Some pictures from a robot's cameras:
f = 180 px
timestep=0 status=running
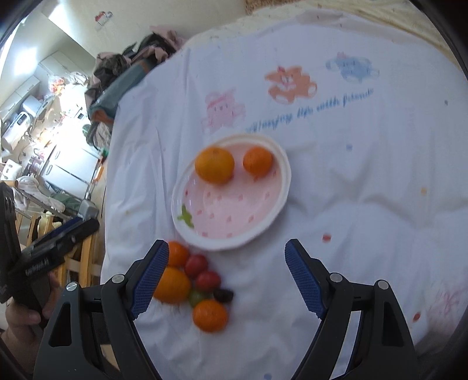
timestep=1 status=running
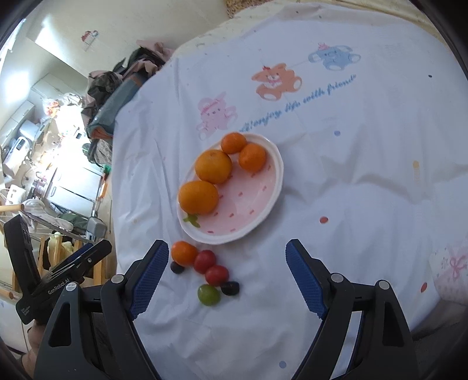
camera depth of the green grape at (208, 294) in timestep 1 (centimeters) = 22.1
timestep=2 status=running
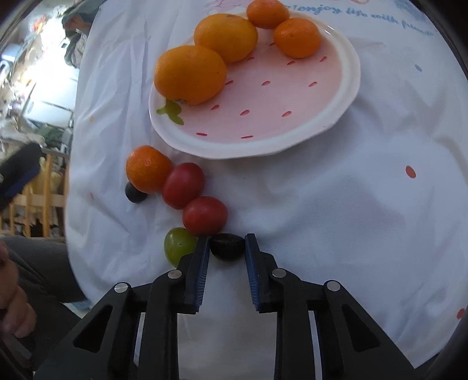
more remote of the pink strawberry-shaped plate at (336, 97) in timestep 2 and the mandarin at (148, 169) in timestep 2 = mandarin
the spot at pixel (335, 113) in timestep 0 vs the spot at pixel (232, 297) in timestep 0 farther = spot at pixel (335, 113) in timestep 0
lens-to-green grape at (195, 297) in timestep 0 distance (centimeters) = 21.0
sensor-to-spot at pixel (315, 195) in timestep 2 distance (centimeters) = 10.3
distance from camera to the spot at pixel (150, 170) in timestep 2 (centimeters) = 13.6
